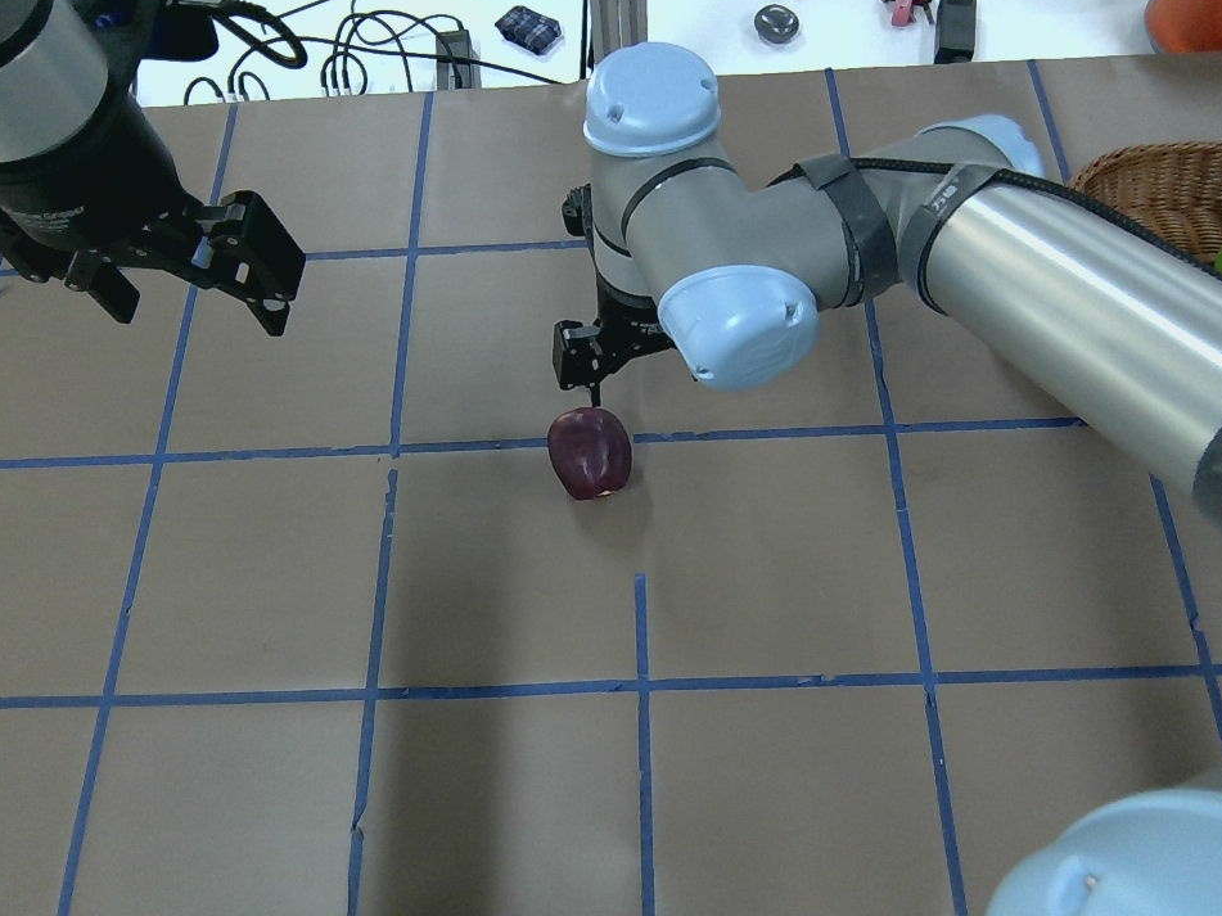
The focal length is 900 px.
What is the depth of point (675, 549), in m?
0.834
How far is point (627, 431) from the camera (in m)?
0.852
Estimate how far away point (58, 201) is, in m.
0.378
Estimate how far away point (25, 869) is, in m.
0.748
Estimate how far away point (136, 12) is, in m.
0.401
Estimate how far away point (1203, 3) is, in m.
1.061
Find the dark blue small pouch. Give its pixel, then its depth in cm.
(530, 30), 120.9 cm
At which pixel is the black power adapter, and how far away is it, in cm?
(954, 36), 115.4 cm
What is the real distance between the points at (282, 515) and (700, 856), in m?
0.495
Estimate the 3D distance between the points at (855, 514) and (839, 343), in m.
0.184
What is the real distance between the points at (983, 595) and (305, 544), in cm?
63.0
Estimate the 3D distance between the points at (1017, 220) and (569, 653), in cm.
53.0
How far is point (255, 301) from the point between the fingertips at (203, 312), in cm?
6.6
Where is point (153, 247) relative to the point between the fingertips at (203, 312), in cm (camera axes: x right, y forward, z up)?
1.7, -8.9, 1.8
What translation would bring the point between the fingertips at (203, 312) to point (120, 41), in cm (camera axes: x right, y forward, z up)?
3.1, -14.4, 9.3
